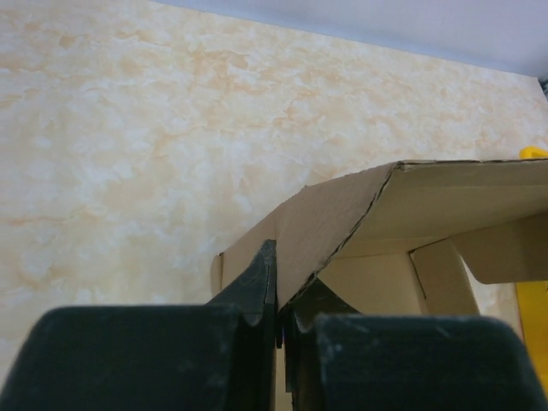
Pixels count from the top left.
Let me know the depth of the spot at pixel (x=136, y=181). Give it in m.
0.349
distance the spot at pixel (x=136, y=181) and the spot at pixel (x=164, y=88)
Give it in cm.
12.8
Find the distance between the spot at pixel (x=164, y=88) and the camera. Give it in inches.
15.8
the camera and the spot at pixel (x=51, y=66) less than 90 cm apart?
yes
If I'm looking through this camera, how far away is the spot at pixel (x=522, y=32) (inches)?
23.3
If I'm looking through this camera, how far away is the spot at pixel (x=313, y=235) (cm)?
10.5
